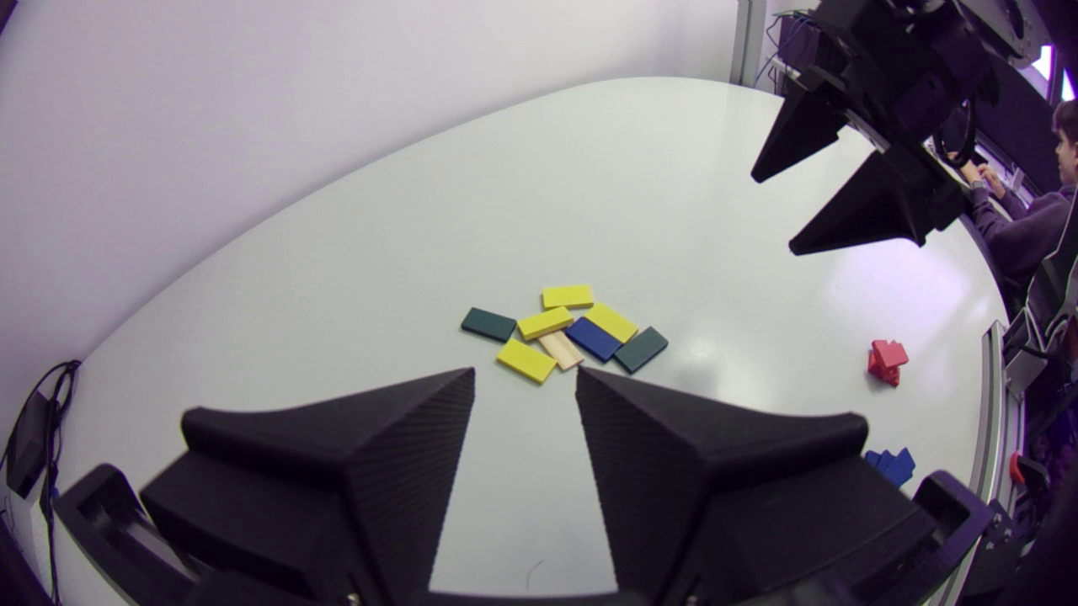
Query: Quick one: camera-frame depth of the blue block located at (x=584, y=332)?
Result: 29.7 cm
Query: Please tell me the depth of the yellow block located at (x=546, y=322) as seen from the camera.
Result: 30.3 cm
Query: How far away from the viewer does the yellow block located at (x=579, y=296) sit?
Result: 32.2 cm
